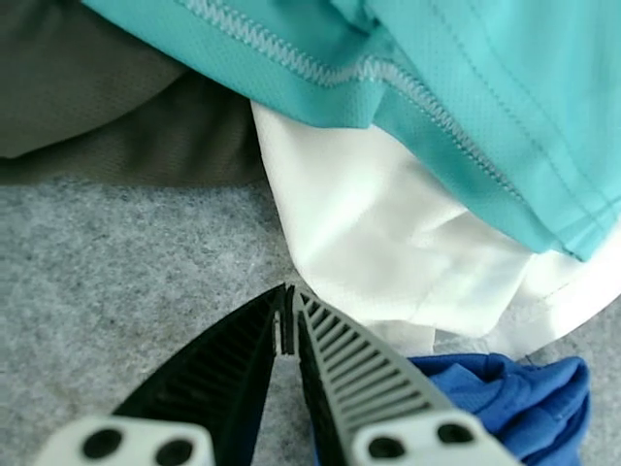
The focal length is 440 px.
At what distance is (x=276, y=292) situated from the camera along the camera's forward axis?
0.414 ft

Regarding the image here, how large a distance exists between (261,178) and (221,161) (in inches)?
0.48

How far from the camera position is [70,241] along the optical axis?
121 mm

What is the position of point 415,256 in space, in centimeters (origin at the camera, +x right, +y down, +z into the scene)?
(3.3, 0.8, 12.8)

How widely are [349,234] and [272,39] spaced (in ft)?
0.18

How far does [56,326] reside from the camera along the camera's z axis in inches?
4.90

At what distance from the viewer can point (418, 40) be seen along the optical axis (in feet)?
0.32

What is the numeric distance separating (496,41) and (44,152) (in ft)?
0.37

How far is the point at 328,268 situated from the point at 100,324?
2.64 inches

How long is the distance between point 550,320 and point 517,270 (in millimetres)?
32

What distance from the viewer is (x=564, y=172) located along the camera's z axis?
0.11m

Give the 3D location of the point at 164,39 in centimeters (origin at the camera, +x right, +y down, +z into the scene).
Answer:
(-3.3, -4.5, 10.6)

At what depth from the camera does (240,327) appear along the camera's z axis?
4.21 inches

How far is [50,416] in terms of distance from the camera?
0.421ft

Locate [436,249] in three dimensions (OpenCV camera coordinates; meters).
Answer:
(0.040, 0.006, 0.131)

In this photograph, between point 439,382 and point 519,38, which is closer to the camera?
point 519,38

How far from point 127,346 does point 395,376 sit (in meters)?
0.08

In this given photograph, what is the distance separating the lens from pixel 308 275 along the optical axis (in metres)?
0.13

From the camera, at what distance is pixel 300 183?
122 millimetres
